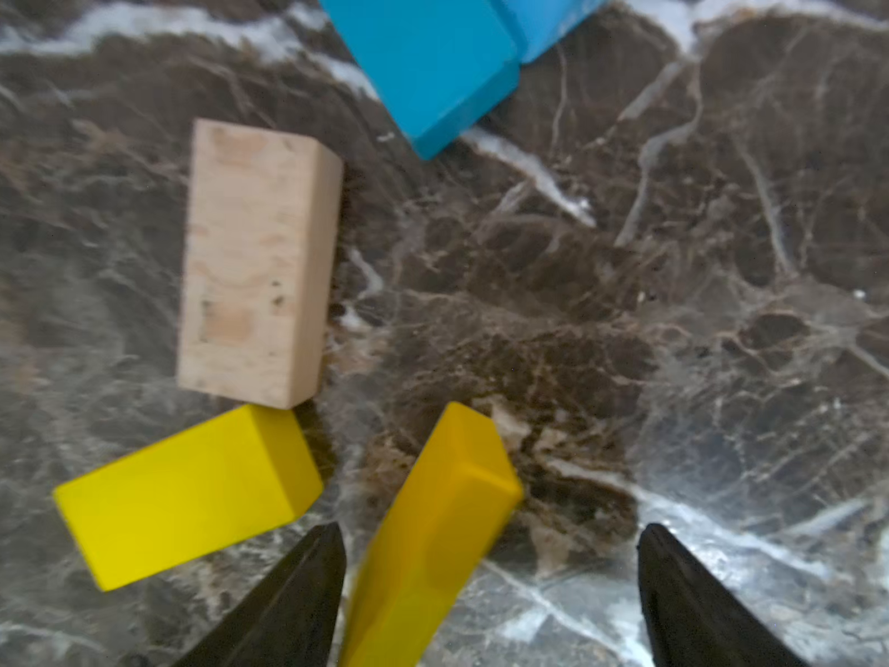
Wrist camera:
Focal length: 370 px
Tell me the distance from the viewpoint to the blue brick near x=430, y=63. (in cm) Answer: 7.8 cm.
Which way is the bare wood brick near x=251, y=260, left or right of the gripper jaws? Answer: Left.
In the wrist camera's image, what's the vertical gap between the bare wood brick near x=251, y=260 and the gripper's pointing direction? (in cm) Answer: Up: 6.3 cm.
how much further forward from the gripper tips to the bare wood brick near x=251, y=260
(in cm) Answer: 2.2 cm.
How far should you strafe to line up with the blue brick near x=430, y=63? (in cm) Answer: Left: 1.2 cm.
